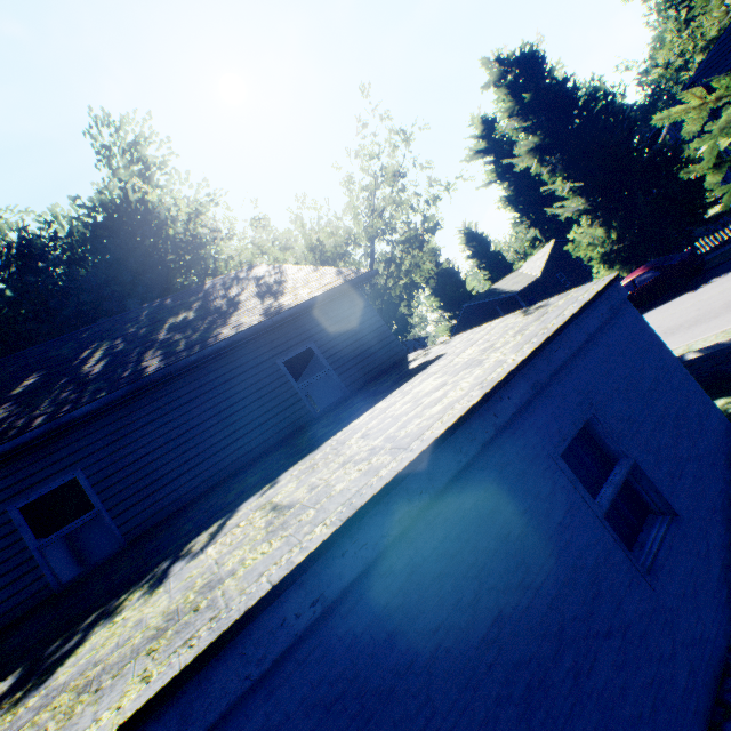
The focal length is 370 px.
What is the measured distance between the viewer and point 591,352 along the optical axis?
454 centimetres

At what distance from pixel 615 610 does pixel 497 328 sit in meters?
4.08

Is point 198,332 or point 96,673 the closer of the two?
point 96,673

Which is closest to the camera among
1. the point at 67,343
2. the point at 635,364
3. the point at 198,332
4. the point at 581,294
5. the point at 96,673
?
the point at 96,673

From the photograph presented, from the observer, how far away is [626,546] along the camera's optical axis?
394 centimetres

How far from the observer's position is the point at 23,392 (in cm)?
772

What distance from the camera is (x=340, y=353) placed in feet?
29.5

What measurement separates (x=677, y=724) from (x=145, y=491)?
7435mm

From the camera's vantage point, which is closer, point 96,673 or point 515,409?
point 96,673

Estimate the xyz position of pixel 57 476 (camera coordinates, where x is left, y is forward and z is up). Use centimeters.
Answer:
(516, 613, -187)

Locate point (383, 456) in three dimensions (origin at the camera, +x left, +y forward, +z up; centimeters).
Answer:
(-16, 338, -84)

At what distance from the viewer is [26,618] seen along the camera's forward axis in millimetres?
5180

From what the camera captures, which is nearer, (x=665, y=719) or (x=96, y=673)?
(x=96, y=673)

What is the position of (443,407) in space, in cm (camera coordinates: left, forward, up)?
(-81, 377, -43)

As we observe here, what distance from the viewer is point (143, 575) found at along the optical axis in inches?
159

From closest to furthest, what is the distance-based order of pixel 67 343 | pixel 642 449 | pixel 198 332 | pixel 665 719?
pixel 665 719
pixel 642 449
pixel 198 332
pixel 67 343

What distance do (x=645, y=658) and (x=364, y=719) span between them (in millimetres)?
2665

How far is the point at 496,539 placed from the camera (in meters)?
3.12

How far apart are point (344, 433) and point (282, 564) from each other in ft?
8.90

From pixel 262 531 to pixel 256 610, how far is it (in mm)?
1063

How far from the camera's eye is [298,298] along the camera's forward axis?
915cm

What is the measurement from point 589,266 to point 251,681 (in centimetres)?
4786

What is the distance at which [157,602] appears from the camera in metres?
3.06
